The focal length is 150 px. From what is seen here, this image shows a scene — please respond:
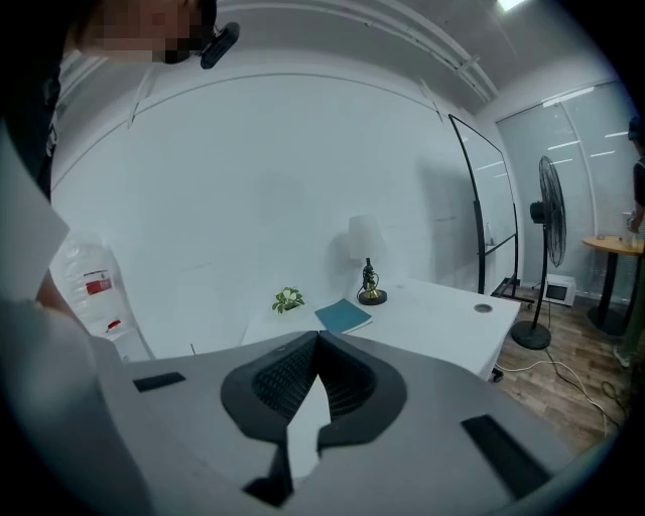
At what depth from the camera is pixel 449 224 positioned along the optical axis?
94.5cm

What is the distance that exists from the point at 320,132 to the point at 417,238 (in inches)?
32.84

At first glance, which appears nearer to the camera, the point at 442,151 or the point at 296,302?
the point at 296,302

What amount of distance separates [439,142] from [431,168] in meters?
0.379

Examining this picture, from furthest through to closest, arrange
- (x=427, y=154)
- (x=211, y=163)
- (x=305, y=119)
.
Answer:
1. (x=427, y=154)
2. (x=305, y=119)
3. (x=211, y=163)

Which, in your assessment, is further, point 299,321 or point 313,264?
point 313,264

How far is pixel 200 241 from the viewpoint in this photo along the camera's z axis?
572 mm

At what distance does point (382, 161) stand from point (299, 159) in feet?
1.582

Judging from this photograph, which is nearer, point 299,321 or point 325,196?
point 299,321

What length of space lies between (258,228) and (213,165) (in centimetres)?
39.3

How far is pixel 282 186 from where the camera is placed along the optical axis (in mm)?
653

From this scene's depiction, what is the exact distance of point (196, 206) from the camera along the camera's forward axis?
0.560 meters

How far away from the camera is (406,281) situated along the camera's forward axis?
0.779 metres

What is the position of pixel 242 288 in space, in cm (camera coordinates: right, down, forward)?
(-36.0, 14.7, 62.8)

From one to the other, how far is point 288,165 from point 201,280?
67.0 cm

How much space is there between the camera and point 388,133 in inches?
31.05

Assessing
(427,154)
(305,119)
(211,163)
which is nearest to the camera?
(211,163)

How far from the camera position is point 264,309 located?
0.654 m

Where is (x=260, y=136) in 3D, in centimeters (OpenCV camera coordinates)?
(-31.1, -59.6, 61.5)

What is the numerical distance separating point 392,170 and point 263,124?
0.765 meters

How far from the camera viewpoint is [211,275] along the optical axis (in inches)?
23.23

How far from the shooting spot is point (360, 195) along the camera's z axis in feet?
2.456

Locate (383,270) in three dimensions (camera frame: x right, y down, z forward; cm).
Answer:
(33.1, 8.1, 80.0)
